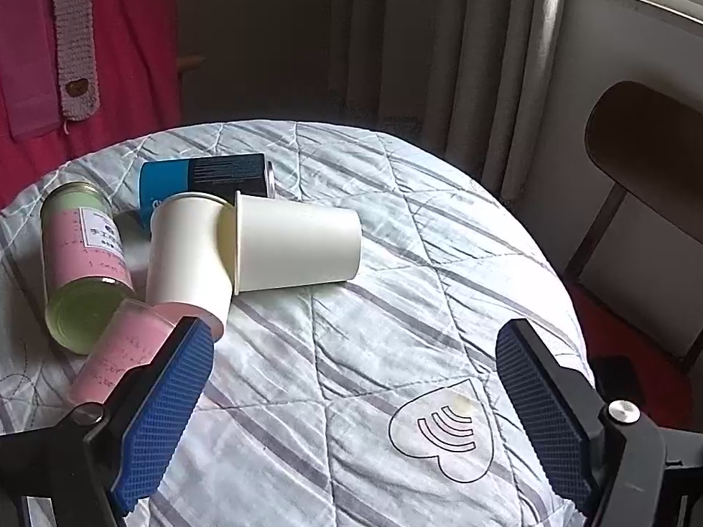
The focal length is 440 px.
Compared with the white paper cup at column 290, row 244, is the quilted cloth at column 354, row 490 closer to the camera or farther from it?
Closer
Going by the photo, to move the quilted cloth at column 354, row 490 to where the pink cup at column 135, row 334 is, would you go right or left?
Left
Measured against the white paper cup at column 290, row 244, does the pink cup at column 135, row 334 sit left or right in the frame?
Left
